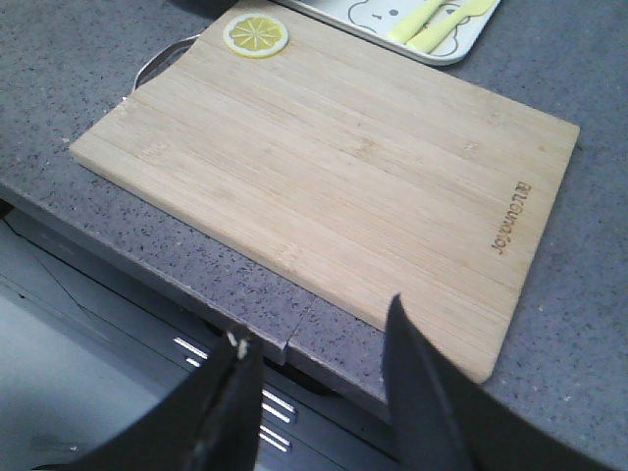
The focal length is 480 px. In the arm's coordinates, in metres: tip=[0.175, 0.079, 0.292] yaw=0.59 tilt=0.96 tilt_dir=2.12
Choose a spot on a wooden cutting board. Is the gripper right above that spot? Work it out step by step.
Wooden cutting board: at (374, 177)
Where the gripper would land: (306, 468)
Gap right in the picture ~ 0.053 m
Gap up in the picture ~ 0.194 m
Picture right, in the arm's axes = (cos(yaw), sin(yaw)) = (cos(0.59), sin(0.59)) = (0.831, 0.556)
Picture up, in the arm's axes = (-sin(yaw), cos(yaw)) = (-0.556, 0.831)
Move = gap right * picture right + gap up * picture up = 0.053 * (0.831, 0.556) + 0.194 * (-0.556, 0.831) = (-0.064, 0.191) m
Goal = tip + move = (0.175, 0.079) + (-0.064, 0.191) = (0.111, 0.270) m
Length of the move = sqrt((-0.064)**2 + 0.191**2) = 0.201 m
Lined up (within 0.02 m)? 0.201 >= 0.02, so no
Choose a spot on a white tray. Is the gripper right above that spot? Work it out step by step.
White tray: at (365, 19)
Where the gripper would land: (306, 468)
Gap right in the picture ~ 0.063 m
Gap up in the picture ~ 0.401 m
Picture right, in the arm's axes = (cos(yaw), sin(yaw)) = (cos(0.59), sin(0.59)) = (0.831, 0.556)
Picture up, in the arm's axes = (-sin(yaw), cos(yaw)) = (-0.556, 0.831)
Move = gap right * picture right + gap up * picture up = 0.063 * (0.831, 0.556) + 0.401 * (-0.556, 0.831) = (-0.171, 0.368) m
Goal = tip + move = (0.175, 0.079) + (-0.171, 0.368) = (0.004, 0.447) m
Length of the move = sqrt((-0.171)**2 + 0.368**2) = 0.406 m
Lined up (within 0.02 m)? 0.406 >= 0.02, so no
